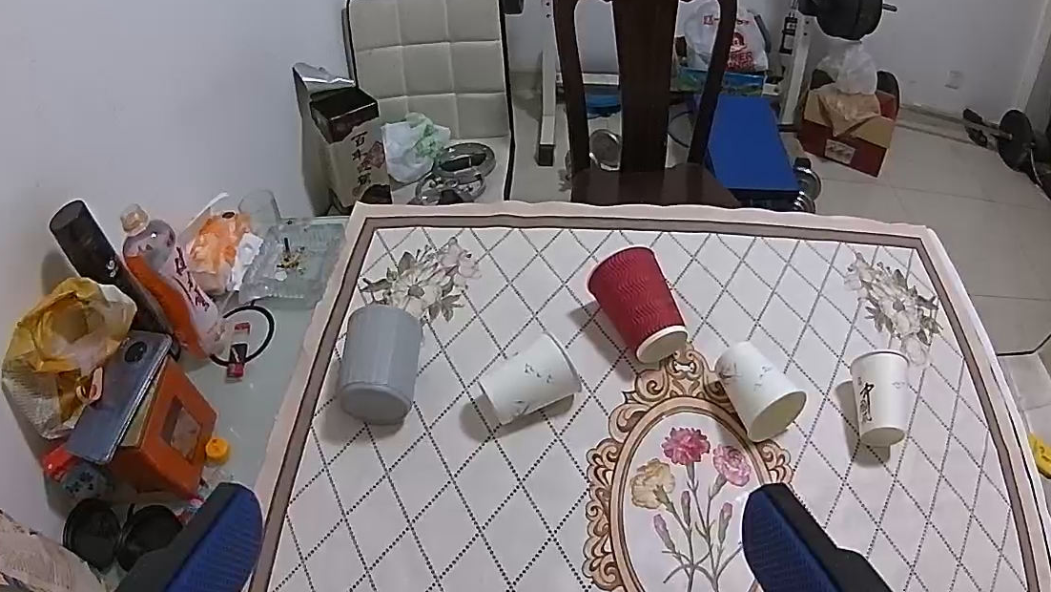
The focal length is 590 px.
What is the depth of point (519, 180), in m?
2.019
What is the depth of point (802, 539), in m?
0.093
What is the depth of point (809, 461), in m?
0.535
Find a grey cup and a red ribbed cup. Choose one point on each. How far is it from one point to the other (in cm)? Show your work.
Grey cup: pixel (380, 359), depth ~ 57.5 cm
Red ribbed cup: pixel (628, 285), depth ~ 61.7 cm
Gap in the image plane ~ 26.8 cm
Depth gap = 61.7 - 57.5 = 4.2 cm
Straight-line distance = sqrt(gap in the image plane**2 + depth gap**2) = sqrt(26.8**2 + 4.2**2) = 27.1 cm
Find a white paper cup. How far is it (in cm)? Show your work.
Location: (539, 376)
Edge pixels: (490, 409), (567, 358)
Size in pixels = sqrt((567 - 490)**2 + (409 - 358)**2) = 92 px
Real size ~ 9.0 cm
Distance from the camera = focal length * real size / size in pixels = 590 * 9.0 / 92 = 57.7 cm
